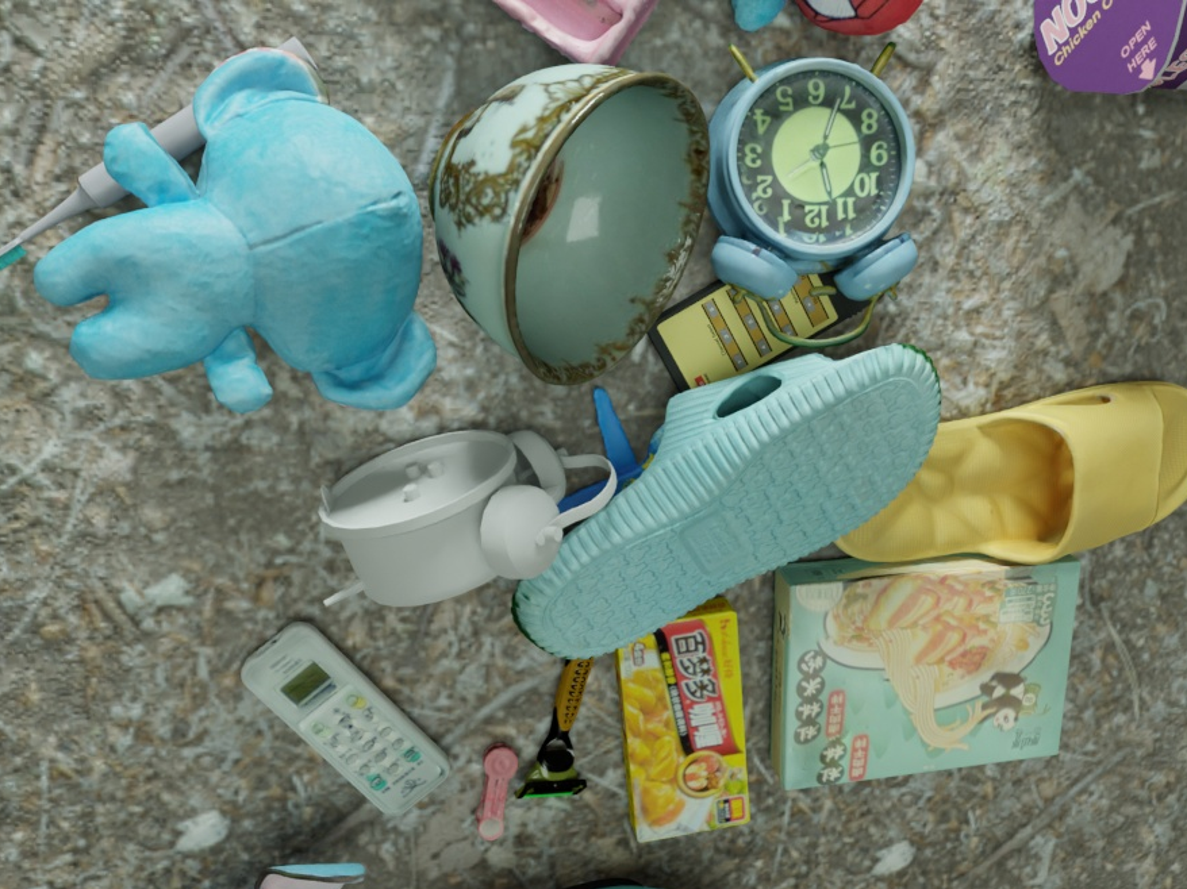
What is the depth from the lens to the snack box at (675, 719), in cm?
77.9
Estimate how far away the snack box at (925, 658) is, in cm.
79.8
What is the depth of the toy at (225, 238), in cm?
60.1
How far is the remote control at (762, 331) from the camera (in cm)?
71.8
